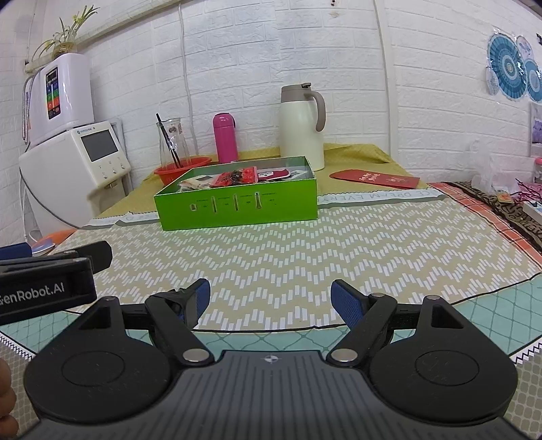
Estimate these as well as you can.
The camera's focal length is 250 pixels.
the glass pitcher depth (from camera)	0.703 m
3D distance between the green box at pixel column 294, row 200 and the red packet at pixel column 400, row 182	0.306 m
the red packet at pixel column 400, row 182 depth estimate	0.536 m
